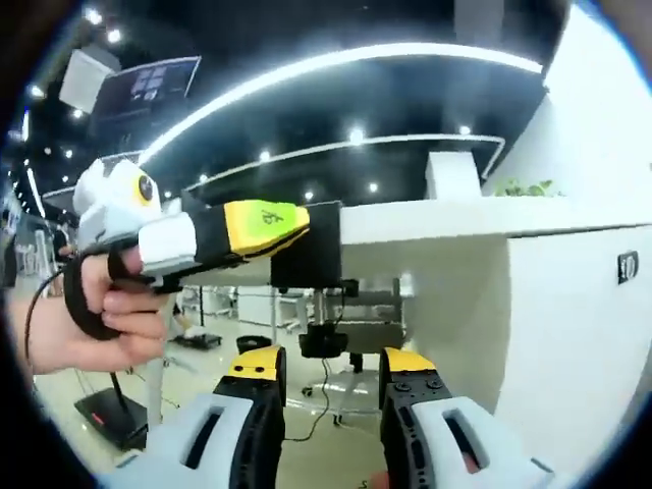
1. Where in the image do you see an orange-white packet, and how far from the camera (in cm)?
I don't see the orange-white packet anywhere in the frame.
2. Do you have the white desk in sight? (Y/N)
Y
